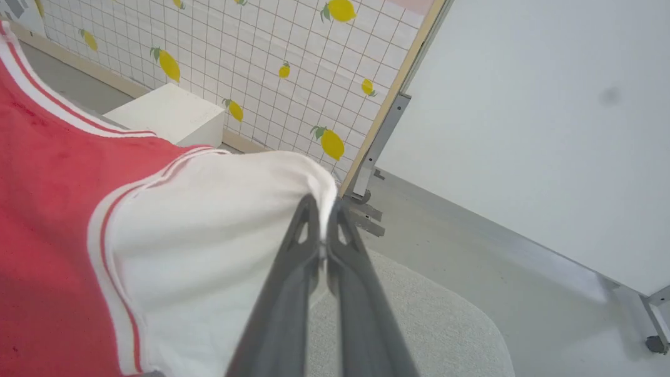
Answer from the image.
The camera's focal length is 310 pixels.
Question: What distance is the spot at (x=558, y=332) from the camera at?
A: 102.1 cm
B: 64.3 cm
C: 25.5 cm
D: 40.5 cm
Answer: A

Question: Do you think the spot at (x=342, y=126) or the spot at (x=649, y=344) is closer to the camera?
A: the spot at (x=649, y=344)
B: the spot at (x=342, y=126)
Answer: B

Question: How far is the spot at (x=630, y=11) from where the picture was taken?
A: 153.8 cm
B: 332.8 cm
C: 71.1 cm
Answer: C

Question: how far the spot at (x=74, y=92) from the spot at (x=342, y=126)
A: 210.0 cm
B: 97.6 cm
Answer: B

